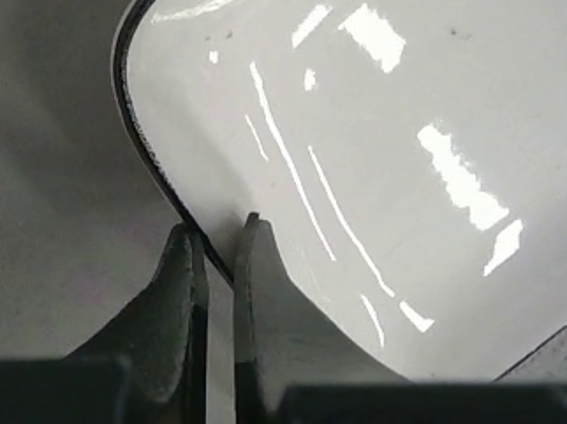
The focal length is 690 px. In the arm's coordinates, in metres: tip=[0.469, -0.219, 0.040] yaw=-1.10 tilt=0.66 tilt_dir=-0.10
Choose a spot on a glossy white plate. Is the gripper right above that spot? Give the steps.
Glossy white plate: pixel (479, 57)
Going straight down, the gripper lands at: (196, 206)
Error right in the picture: about 0.079 m
Error up in the picture: about 0.030 m
Picture right, in the arm's axes = (cos(yaw), sin(yaw)) = (cos(-1.10), sin(-1.10)) = (0.454, -0.891)
Picture up, in the arm's axes = (-sin(yaw), cos(yaw)) = (0.891, 0.454)
Move = error right * picture right + error up * picture up = 0.079 * (0.454, -0.891) + 0.030 * (0.891, 0.454) = (0.063, -0.057) m
Target = tip + move = (0.469, -0.219) + (0.063, -0.057) = (0.532, -0.276) m
Length of the move = sqrt(0.063^2 + (-0.057)^2) = 0.085 m
Lined up (within 0.02 m)? 0.085 >= 0.02, so no
